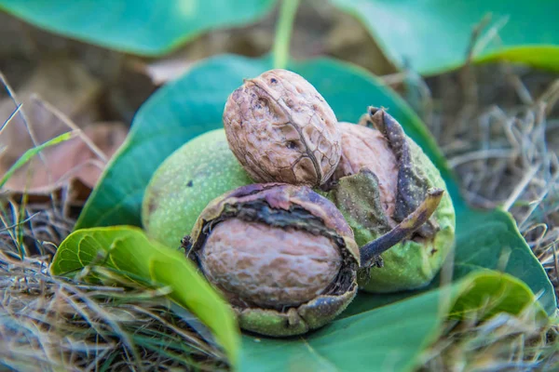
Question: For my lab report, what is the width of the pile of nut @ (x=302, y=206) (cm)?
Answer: About 9.1 cm, judging by the image.

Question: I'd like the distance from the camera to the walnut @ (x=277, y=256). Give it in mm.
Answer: Around 219 mm.

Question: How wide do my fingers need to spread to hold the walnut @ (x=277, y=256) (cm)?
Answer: Looks like 4.9 cm.

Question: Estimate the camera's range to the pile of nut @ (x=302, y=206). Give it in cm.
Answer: Roughly 22.4 cm.

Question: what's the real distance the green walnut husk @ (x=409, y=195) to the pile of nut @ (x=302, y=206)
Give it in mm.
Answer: Roughly 38 mm.

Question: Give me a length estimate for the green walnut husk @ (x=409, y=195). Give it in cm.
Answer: That's around 5.6 cm.

